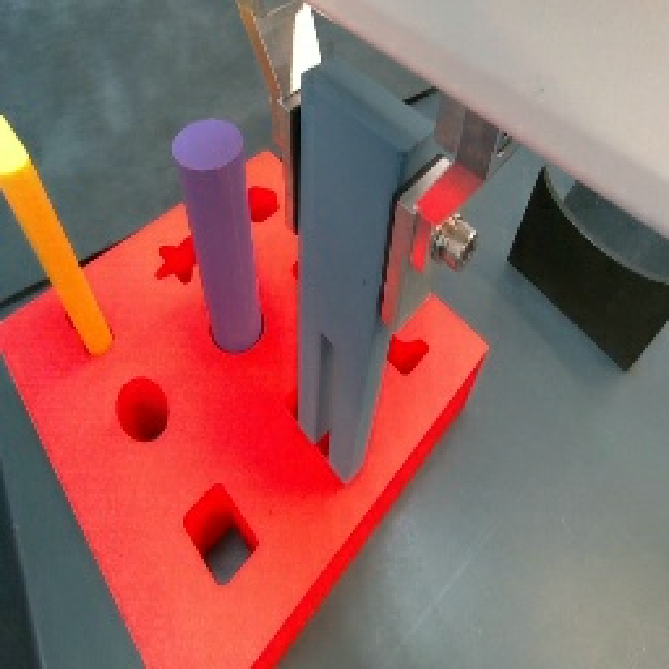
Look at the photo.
The distance between the lens and point (x=218, y=330) is 25 centimetres.
From the viewpoint of this photo, point (x=53, y=589) is 24 centimetres away.
Of point (x=32, y=252) and point (x=90, y=327), the one farther from the camera is point (x=32, y=252).
